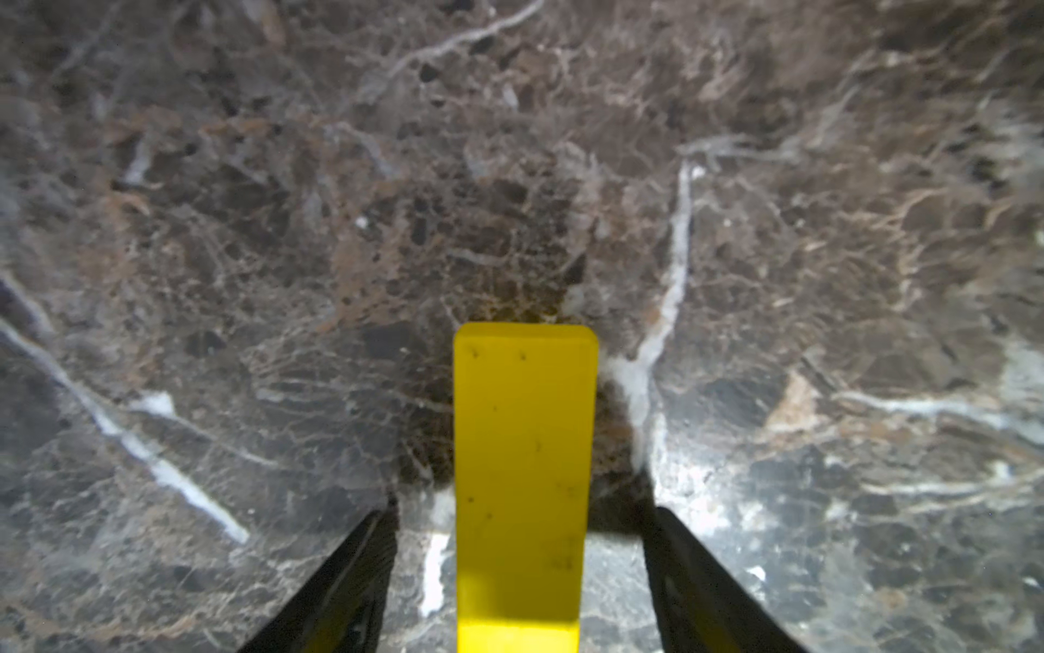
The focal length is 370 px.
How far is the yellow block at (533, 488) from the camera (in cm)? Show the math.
Physical size ≈ 2.8 cm
Opposite edges: (455, 488), (588, 488)
Apparent size = 588 − 455 = 133 px
Depth = focal length × physical size ÷ apparent size = 370 × 2.8 ÷ 133 = 7.8 cm
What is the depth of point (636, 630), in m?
0.103
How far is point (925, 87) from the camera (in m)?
0.076
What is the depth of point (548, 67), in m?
0.078
